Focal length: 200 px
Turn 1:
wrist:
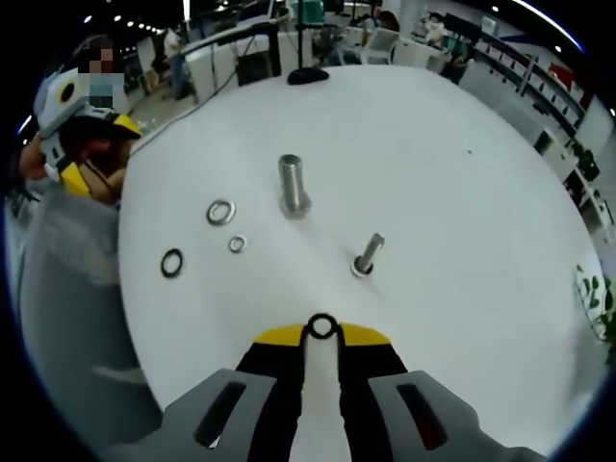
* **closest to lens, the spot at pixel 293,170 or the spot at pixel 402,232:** The spot at pixel 293,170.
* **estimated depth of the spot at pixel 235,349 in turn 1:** 14.8 centimetres.
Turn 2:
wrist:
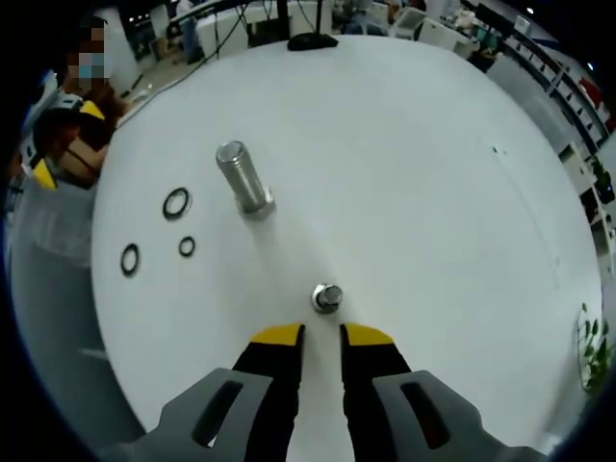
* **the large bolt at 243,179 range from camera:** 11.7 centimetres.
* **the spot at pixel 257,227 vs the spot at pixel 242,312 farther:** The spot at pixel 257,227.
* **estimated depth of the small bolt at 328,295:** 12.9 centimetres.
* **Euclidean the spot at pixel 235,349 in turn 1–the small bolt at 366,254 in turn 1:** 13.8 centimetres.
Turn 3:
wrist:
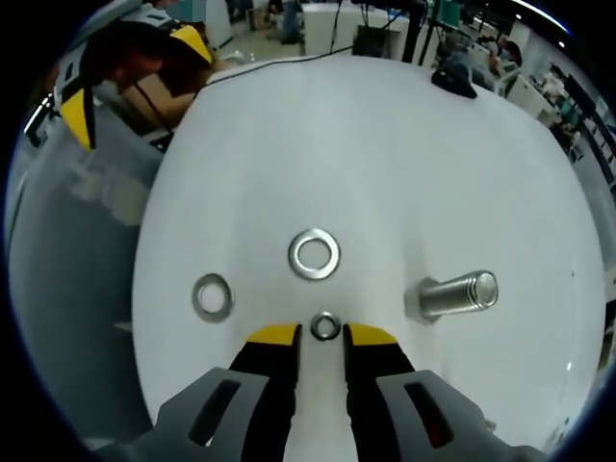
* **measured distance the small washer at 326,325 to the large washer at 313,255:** 4.9 centimetres.
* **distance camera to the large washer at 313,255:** 14.1 centimetres.
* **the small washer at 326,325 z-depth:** 12.3 centimetres.
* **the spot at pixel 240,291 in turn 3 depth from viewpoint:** 13.3 centimetres.
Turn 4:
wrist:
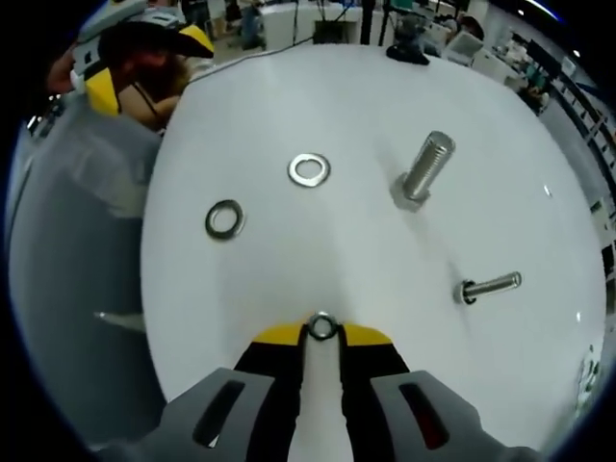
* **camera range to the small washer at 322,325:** 12.3 centimetres.
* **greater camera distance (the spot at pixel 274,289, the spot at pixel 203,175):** The spot at pixel 203,175.
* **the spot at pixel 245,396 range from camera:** 4.5 centimetres.
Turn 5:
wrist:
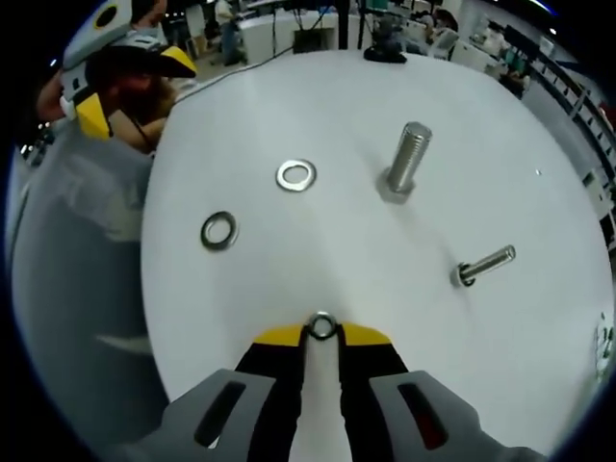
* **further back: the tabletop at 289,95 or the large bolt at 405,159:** The tabletop.
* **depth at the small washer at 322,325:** 12.4 centimetres.
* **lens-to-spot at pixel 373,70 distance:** 28.3 centimetres.
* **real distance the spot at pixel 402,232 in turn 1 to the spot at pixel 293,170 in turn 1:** 12.8 centimetres.
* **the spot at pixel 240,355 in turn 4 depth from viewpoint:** 11.6 centimetres.
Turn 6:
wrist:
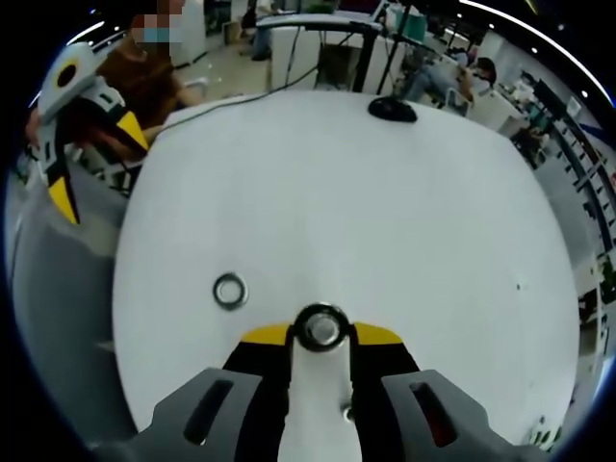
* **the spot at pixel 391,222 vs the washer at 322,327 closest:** The washer at 322,327.
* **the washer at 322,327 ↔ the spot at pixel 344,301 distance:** 6.4 centimetres.
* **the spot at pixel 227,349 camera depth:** 15.4 centimetres.
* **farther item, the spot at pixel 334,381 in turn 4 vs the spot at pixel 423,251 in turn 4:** The spot at pixel 423,251 in turn 4.
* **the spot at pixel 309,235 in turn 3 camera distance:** 14.6 centimetres.
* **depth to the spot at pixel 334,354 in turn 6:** 16.2 centimetres.
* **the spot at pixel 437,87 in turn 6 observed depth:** 124.7 centimetres.
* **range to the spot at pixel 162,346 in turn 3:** 11.4 centimetres.
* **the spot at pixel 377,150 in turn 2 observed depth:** 18.5 centimetres.
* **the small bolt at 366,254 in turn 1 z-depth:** 15.0 centimetres.
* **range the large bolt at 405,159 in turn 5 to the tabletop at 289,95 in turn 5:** 21.2 centimetres.
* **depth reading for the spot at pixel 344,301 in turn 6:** 18.6 centimetres.
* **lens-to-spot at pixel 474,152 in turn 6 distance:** 34.7 centimetres.
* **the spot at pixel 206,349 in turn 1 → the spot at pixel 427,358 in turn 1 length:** 20.2 centimetres.
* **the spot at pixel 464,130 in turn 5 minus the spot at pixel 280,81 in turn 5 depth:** -5.9 centimetres.
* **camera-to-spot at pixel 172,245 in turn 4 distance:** 14.5 centimetres.
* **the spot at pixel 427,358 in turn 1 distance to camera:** 14.0 centimetres.
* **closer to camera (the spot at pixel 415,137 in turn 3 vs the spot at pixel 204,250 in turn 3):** The spot at pixel 204,250 in turn 3.
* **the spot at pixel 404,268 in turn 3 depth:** 13.6 centimetres.
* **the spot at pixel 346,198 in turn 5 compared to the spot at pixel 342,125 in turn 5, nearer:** The spot at pixel 346,198 in turn 5.
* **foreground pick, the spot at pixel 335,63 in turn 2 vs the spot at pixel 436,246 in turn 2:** The spot at pixel 436,246 in turn 2.
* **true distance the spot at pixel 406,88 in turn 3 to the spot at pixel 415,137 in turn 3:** 13.5 centimetres.
